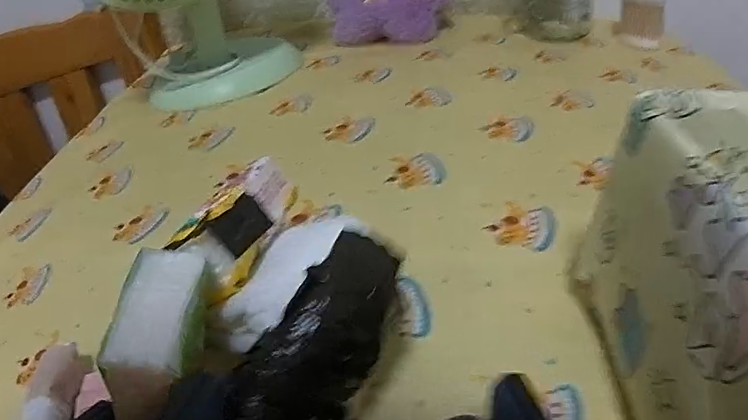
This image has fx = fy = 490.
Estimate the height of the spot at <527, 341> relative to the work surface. Approx. 0.000 m
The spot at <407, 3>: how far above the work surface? Approx. 0.047 m
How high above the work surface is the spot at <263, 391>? Approx. 0.061 m
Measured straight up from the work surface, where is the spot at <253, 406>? Approx. 0.060 m
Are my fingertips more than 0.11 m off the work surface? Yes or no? No
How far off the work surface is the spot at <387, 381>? Approx. 0.000 m
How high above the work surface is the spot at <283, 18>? Approx. 0.020 m
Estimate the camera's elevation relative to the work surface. Approx. 0.160 m
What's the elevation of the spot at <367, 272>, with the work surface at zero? Approx. 0.059 m
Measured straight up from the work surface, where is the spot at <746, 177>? Approx. 0.067 m
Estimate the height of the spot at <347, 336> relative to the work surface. Approx. 0.056 m
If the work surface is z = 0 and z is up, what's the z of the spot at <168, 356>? Approx. 0.070 m
